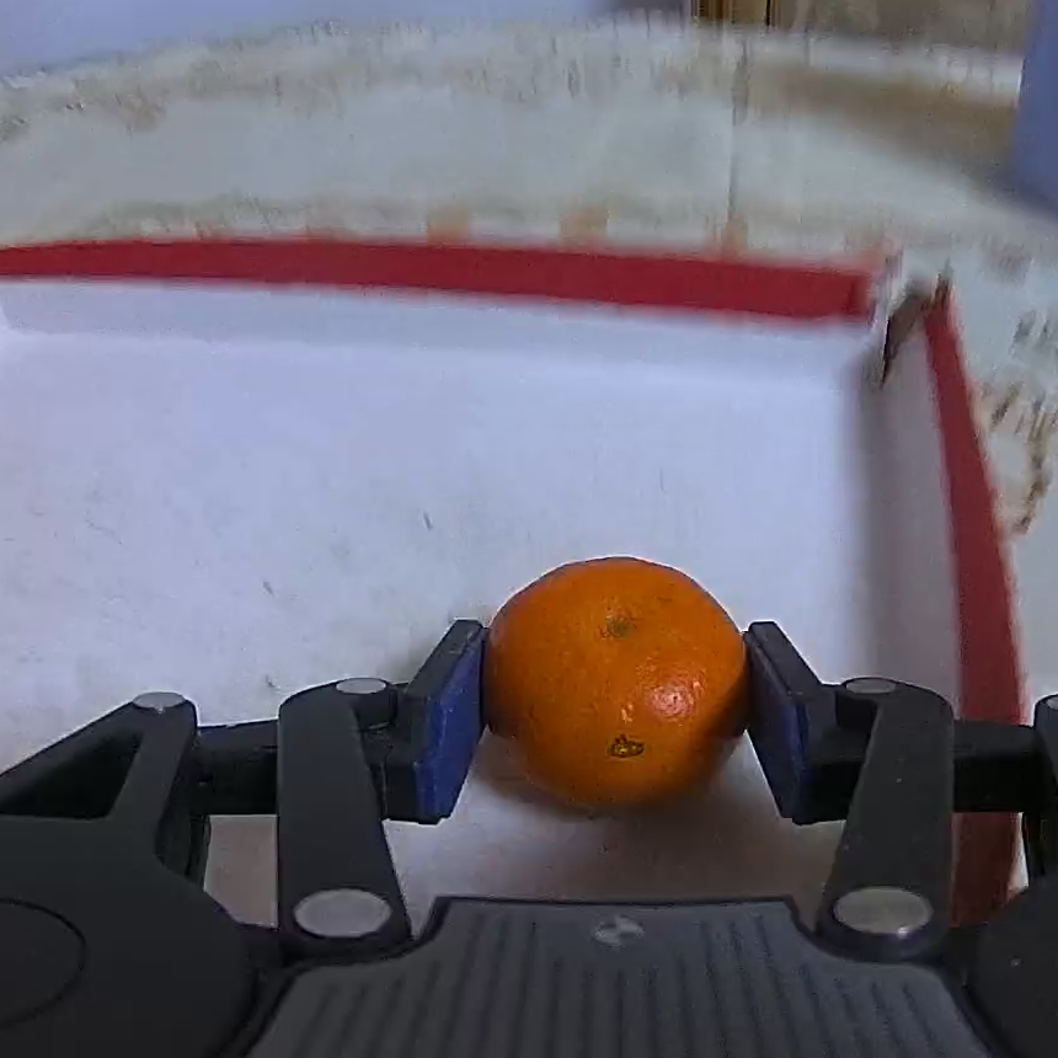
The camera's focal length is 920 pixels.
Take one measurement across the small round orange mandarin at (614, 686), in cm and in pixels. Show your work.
Actual size ≈ 3.9 cm
Opposite edges: (608, 557), (621, 809)
Size in pixels = sqrt((621 - 608)^2 + (809 - 557)^2) = 252 px
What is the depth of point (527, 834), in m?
0.151
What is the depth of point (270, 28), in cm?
86.1
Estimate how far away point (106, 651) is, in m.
0.180
